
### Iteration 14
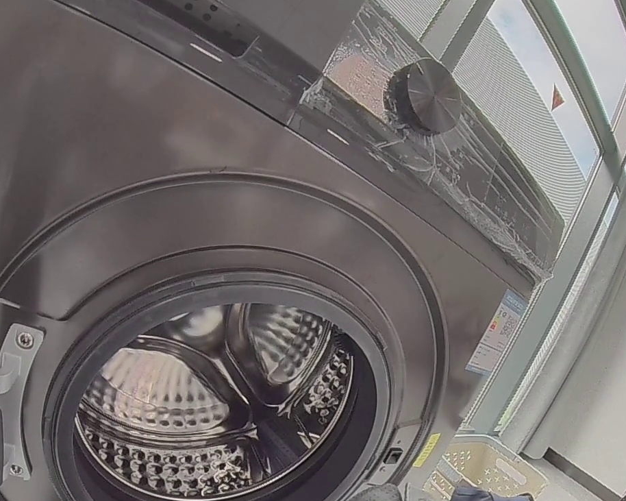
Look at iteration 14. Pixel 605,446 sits 1.5 metres from the camera.

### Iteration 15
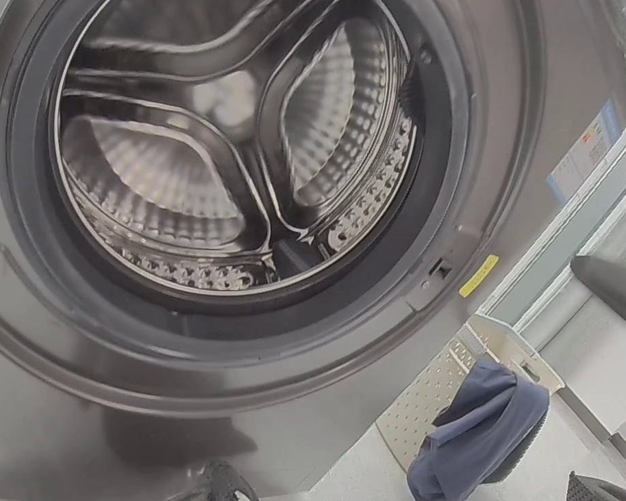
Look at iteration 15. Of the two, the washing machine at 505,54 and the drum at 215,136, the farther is the drum.
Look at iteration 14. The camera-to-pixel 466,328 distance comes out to 0.4 metres.
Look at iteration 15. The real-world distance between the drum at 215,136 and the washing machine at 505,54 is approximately 0.4 metres.
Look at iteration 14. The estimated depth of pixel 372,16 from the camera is 0.2 metres.
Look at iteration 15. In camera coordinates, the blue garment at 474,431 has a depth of 0.5 metres.
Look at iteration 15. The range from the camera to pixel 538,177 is 0.3 metres.
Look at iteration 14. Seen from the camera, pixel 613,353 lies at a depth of 1.7 metres.
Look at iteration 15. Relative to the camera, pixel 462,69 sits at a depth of 0.2 metres.
